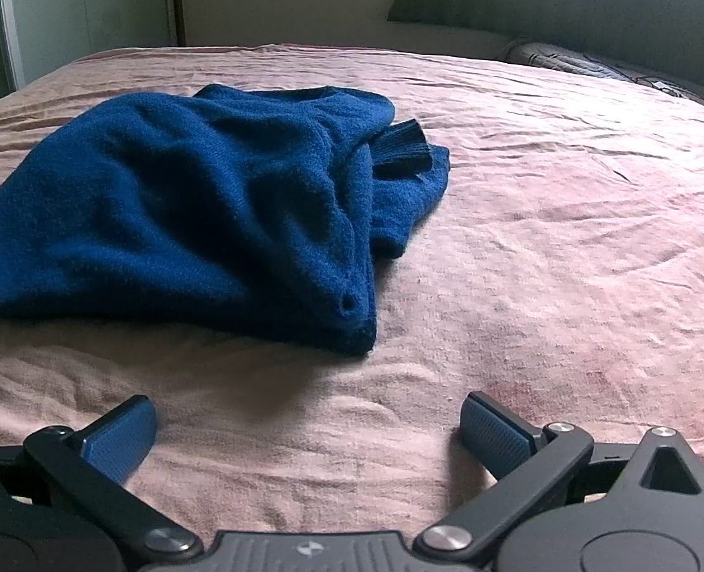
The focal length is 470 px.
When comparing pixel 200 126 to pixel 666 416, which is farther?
pixel 200 126

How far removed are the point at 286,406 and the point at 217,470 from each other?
0.100 ft

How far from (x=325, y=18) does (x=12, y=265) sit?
4.709 ft

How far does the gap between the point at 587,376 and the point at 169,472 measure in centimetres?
14.3

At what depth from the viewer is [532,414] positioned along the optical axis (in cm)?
14.2

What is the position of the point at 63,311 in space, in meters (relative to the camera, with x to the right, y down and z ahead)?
(-0.112, 0.010, 0.160)

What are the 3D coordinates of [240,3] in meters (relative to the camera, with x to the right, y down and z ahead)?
(-0.351, -0.938, 1.329)

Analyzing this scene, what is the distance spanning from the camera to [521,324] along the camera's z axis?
175 mm

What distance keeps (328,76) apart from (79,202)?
0.374 metres

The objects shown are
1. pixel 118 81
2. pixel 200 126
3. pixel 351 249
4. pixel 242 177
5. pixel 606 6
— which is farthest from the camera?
pixel 606 6

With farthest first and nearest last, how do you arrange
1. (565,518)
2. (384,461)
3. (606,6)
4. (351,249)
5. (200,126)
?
(606,6)
(200,126)
(351,249)
(384,461)
(565,518)

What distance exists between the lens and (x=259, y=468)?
124 mm

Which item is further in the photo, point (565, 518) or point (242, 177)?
point (242, 177)

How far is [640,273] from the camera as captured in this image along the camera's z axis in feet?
0.674

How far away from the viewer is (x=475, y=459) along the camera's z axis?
127 millimetres

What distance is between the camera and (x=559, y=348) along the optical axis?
6.49 inches

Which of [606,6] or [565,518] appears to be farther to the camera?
[606,6]

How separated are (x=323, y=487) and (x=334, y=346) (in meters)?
0.053

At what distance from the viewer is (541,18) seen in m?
1.194

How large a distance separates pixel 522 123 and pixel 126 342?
368 mm

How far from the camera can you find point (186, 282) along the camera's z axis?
0.516 feet

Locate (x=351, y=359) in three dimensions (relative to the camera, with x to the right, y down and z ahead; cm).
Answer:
(0.0, 2.5, 16.0)

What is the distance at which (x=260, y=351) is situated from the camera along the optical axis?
0.160 m
